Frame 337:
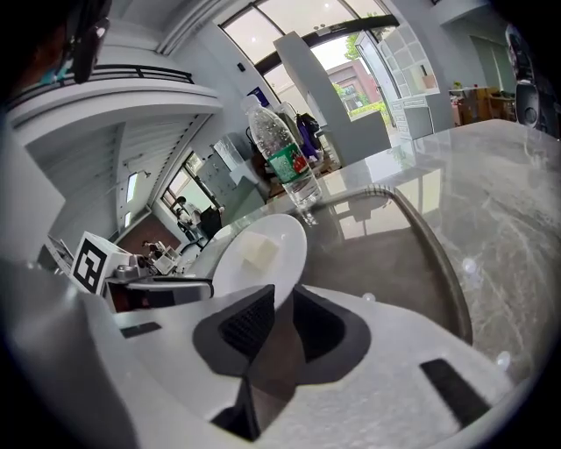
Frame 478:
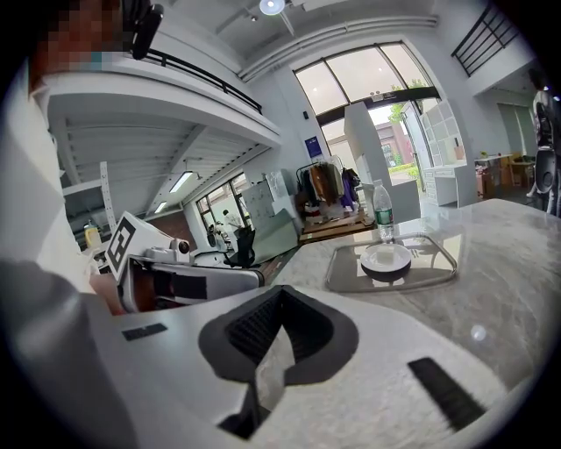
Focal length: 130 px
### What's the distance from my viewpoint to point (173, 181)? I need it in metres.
Point (173, 181) sits 3.15 metres from the camera.

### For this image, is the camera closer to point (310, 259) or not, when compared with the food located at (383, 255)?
no

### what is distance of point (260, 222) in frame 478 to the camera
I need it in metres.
The depth of point (260, 222) in frame 478 is 3.50 metres.

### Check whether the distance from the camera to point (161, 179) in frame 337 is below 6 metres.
yes

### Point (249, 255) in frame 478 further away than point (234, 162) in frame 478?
no

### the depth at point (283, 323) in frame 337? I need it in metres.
Seen from the camera, point (283, 323) in frame 337 lies at a depth of 0.12 metres.

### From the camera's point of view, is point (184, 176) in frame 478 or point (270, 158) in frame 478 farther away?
Comparing how far point (270, 158) in frame 478 and point (184, 176) in frame 478 are from the camera, the farther is point (270, 158) in frame 478.

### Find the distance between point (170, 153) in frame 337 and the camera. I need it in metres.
Point (170, 153) in frame 337 is at a depth of 2.86 metres.

